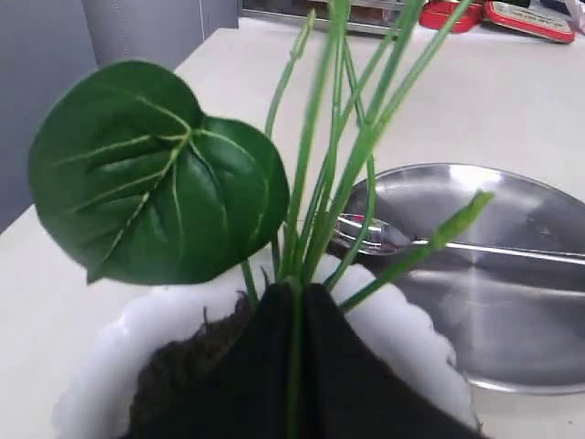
how far away is the surface at (304, 337) from the camera in this shot
(A) 213mm (B) 46mm (C) 99mm

(C)

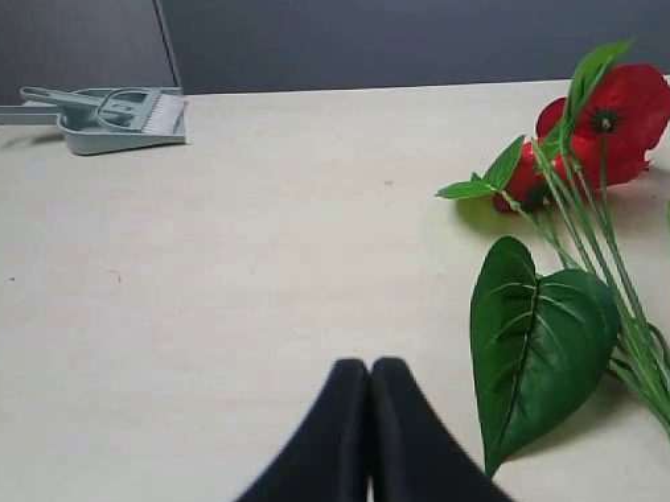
how far away is the surface at (662, 451) from the camera in this shot
(A) 296mm (B) 36mm (C) 72mm (D) 147mm

(A)

